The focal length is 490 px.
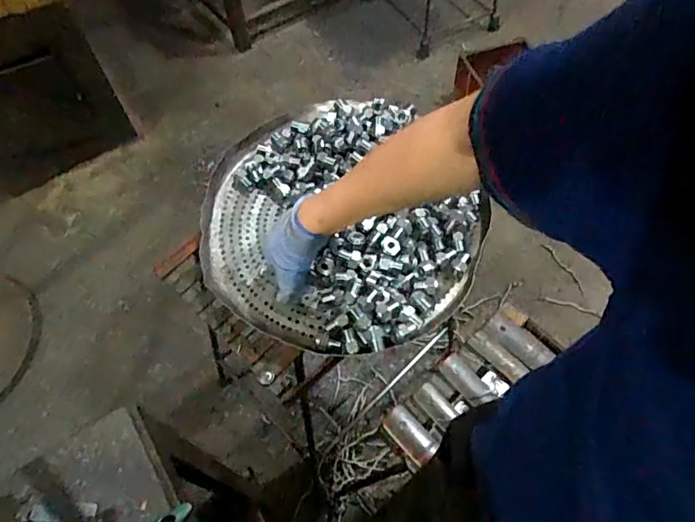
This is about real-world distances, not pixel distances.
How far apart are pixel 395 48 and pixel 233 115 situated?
0.671 m

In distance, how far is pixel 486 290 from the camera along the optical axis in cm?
136.8

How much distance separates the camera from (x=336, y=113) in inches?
29.06

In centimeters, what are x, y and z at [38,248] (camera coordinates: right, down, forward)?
(-92.8, -3.9, 148.2)

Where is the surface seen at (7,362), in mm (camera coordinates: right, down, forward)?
(-877, 263, 1276)

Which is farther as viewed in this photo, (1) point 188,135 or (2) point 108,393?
(1) point 188,135

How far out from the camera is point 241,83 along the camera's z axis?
73.52 inches

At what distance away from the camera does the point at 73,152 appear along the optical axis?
162.0 cm

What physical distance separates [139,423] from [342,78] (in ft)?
5.363

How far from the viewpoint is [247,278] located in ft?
2.113

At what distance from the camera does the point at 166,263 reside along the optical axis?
0.670 m

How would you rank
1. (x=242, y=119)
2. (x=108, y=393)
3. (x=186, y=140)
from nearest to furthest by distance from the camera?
(x=108, y=393), (x=186, y=140), (x=242, y=119)

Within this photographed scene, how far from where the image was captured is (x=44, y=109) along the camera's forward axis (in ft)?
4.906

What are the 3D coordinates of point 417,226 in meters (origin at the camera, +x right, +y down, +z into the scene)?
(0.089, -0.043, 0.624)

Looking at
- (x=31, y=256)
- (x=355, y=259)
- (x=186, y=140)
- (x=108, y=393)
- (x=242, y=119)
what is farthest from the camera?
(x=242, y=119)

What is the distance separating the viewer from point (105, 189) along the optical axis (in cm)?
160.0

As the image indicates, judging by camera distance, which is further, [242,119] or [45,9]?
[242,119]

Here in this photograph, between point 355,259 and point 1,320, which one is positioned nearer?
point 355,259

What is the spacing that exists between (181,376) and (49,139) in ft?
2.939

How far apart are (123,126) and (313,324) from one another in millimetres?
1353

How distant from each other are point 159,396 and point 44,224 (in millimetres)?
687

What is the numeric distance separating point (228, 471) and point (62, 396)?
49.3cm

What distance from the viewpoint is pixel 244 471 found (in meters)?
1.157
